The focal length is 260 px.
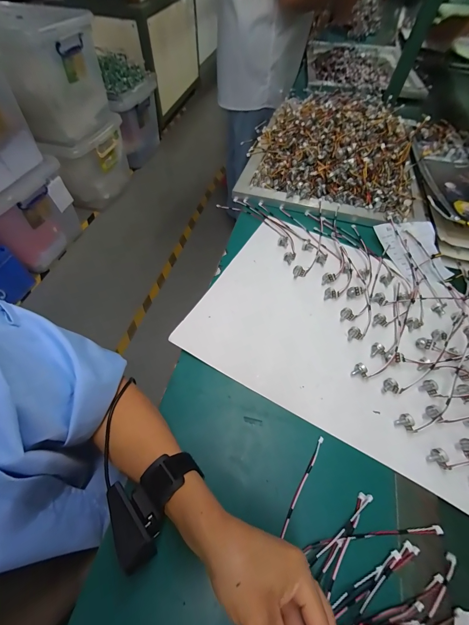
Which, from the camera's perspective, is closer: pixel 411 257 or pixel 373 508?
pixel 373 508

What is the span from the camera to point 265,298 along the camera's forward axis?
462 millimetres

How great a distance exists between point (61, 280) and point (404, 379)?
1631mm

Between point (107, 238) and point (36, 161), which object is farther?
point (107, 238)

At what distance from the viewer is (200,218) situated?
65.90 inches

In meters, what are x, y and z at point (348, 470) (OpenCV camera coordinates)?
(0.136, 0.189, 0.316)

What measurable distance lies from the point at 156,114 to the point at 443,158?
1.870m

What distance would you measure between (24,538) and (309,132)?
0.813 m

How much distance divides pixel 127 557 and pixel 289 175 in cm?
66.2

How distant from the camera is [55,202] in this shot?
130.0 centimetres

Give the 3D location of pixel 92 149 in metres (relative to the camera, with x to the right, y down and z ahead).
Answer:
(-0.737, -0.843, 1.366)

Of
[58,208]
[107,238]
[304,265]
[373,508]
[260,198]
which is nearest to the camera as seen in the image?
[373,508]

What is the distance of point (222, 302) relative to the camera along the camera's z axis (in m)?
0.449

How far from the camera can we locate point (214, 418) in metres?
0.354

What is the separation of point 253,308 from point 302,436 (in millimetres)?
208

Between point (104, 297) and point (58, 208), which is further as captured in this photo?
point (104, 297)

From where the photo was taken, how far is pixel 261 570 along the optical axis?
8.02 inches

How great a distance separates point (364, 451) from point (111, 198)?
1862 mm

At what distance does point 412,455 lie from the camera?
326 mm

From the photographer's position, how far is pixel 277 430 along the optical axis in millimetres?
342

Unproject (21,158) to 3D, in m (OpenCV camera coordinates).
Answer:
(-0.920, -0.664, 1.138)

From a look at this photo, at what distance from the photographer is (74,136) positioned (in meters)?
1.384

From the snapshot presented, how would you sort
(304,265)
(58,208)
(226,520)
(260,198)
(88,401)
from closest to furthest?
(226,520) < (88,401) < (304,265) < (260,198) < (58,208)
